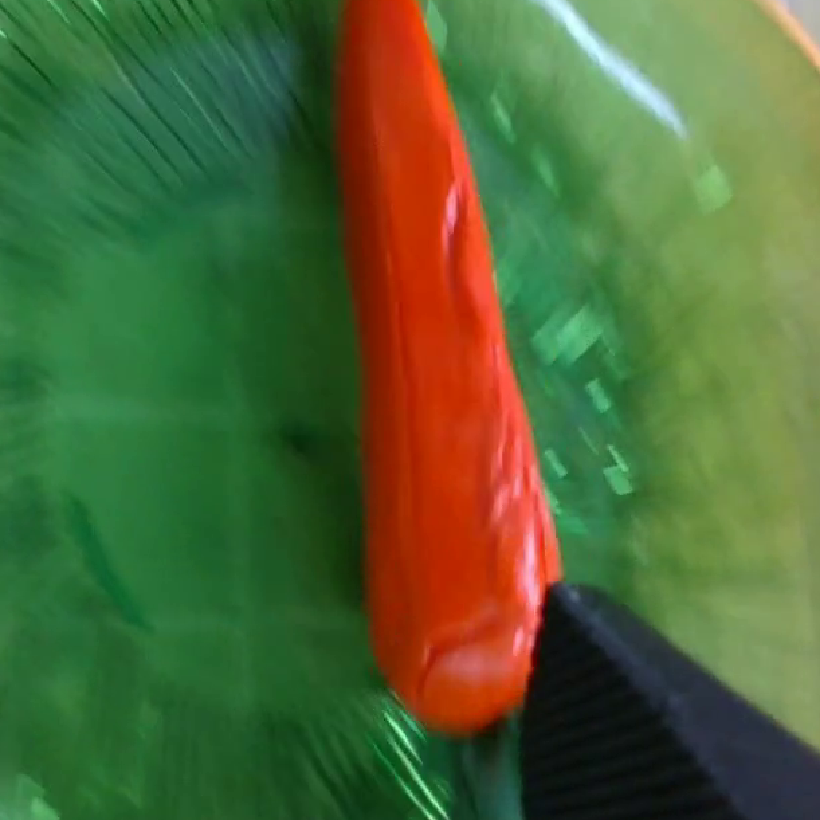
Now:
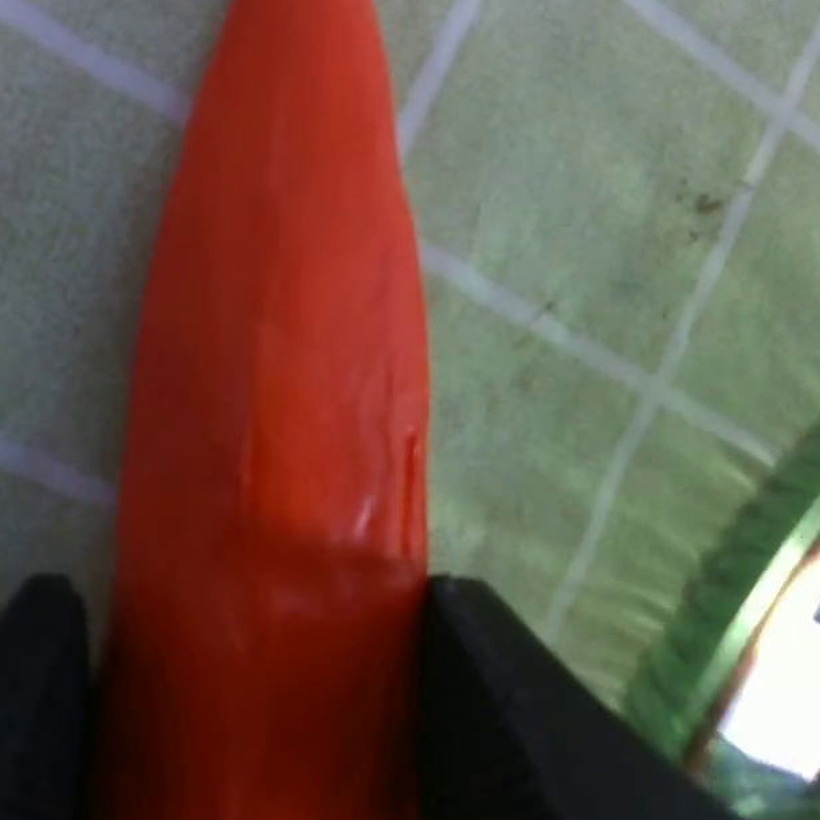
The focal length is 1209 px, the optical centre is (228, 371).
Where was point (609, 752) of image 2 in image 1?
on the gripper
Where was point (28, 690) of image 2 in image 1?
on the gripper
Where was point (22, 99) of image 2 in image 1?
out of view
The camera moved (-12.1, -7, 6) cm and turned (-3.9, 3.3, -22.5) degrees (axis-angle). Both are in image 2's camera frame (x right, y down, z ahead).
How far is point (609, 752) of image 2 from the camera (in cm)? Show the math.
Match in image 1: it moves with the camera, so can't triangulate
Depth ~ 8.4 cm
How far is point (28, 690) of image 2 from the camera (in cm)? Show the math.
Match in image 1: it moves with the camera, so can't triangulate
Depth ~ 9.3 cm
